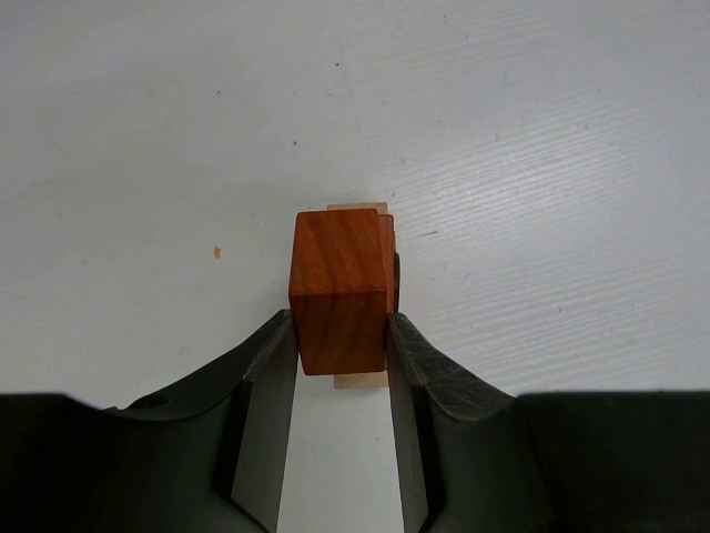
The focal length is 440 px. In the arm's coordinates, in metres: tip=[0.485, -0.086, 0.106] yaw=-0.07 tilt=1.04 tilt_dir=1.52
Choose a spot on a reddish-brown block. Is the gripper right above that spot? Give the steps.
Reddish-brown block: at (338, 289)
Where the gripper would land: (341, 320)
Error right in the image ≈ 0.001 m
Error up in the image ≈ 0.008 m
Image right, in the arm's axes = (cos(yaw), sin(yaw)) = (cos(-0.07), sin(-0.07)) = (0.998, -0.070)
Image up, in the arm's axes = (-sin(yaw), cos(yaw)) = (0.070, 0.998)
Move = error right × image right + error up × image up = 0.001 × (0.998, -0.070) + 0.008 × (0.070, 0.998) = (0.002, 0.008) m
Target = tip + move = (0.485, -0.086) + (0.002, 0.008) = (0.487, -0.078) m
Distance to move = √(0.002² + 0.008²) = 0.008 m
Lined up (within 0.02 m)? 0.008 < 0.02, so yes
